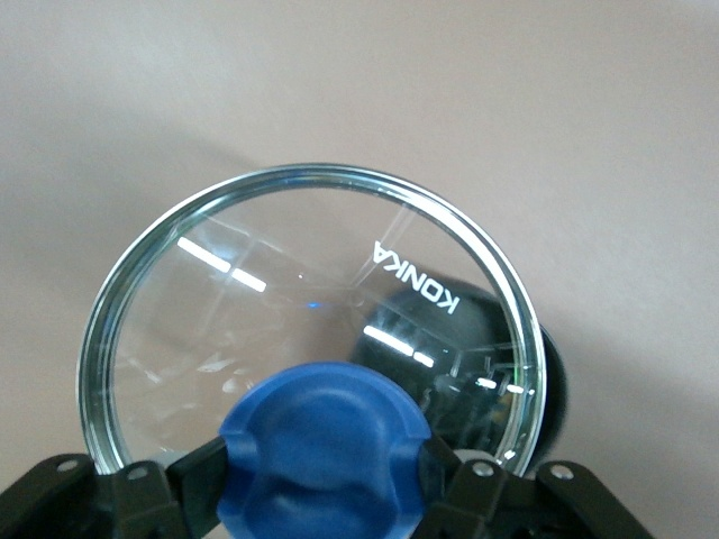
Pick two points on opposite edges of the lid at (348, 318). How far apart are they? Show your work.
True size ≈ 18.1 cm
Opposite edges: (90, 318), (535, 319)
Size in pixels = sqrt((535 - 90)^2 + (319 - 318)^2) = 445 px
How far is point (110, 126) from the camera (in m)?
0.376
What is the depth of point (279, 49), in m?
0.363
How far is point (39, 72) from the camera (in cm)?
37.0
